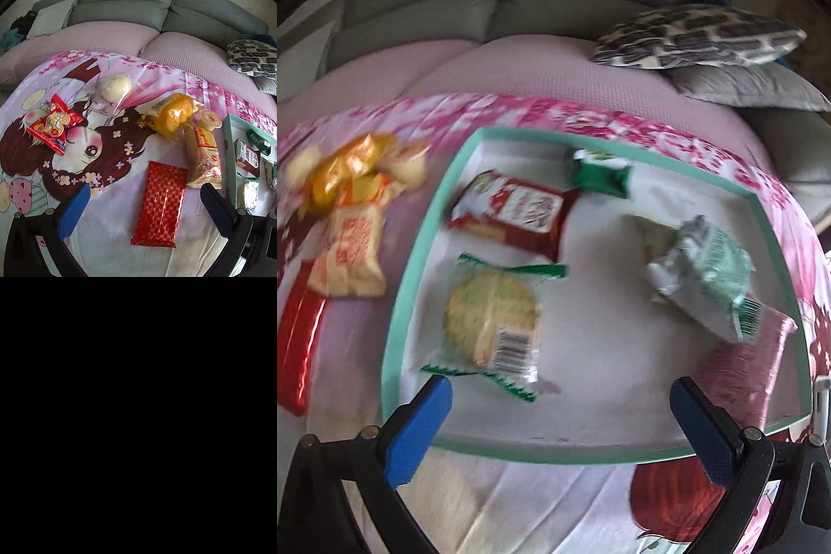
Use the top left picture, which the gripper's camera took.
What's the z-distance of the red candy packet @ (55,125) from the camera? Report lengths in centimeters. 15.6 cm
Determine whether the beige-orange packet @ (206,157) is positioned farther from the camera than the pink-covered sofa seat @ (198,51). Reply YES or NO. NO
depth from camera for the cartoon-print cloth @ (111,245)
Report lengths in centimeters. 12.6 cm
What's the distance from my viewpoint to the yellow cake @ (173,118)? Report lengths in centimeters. 17.9 cm
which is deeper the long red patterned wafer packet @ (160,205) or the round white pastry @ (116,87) the round white pastry
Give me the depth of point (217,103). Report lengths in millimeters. 272 mm
